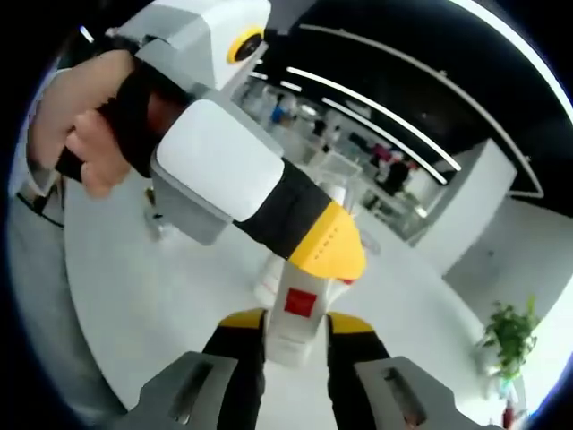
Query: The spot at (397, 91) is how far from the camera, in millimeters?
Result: 2630 mm
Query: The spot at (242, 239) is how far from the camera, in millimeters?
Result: 340 mm
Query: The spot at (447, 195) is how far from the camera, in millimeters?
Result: 2283 mm
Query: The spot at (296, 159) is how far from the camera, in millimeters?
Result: 2588 mm
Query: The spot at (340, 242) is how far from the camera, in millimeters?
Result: 65 mm
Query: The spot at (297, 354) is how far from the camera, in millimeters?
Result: 88 mm
